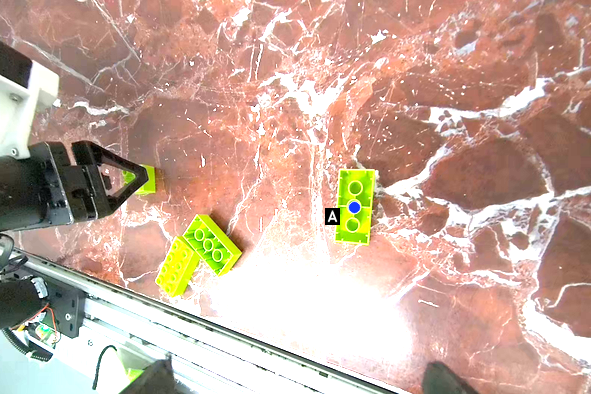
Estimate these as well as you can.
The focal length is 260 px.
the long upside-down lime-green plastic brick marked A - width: 3 cm
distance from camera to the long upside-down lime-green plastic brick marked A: 24 cm
